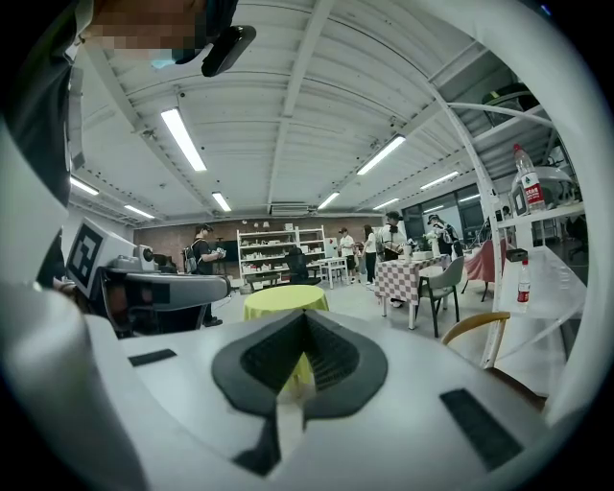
Between point 292,213 and the chequered table at 408,277, the one more in the foreground is the chequered table at 408,277.
The distance between the lens and point 395,290 is five feet.
Measured point to point, point 219,308 and the chequered table at 408,277 are eleven feet apart.
The depth of point 219,308 is nine feet.
The nearer to the camera, of point 351,172 and point 390,272, is point 390,272.
In camera coordinates, point 303,127 has a depth of six feet.
